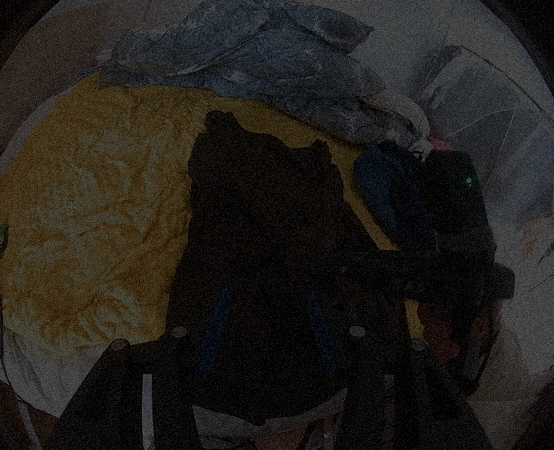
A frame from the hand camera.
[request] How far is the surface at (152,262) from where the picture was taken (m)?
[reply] 0.224 m
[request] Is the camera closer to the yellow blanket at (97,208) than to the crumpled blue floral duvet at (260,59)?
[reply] yes
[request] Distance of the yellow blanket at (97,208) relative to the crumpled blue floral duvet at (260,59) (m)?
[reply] 0.434 m
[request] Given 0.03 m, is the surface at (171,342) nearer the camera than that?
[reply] no
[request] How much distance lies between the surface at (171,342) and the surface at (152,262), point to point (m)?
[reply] 0.186 m
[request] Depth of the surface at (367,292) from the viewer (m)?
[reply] 0.297 m
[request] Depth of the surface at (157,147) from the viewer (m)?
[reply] 0.307 m
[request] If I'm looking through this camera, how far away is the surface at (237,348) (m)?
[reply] 0.188 m
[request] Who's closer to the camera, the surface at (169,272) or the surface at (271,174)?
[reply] the surface at (169,272)
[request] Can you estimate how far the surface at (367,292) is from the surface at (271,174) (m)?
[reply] 0.254 m
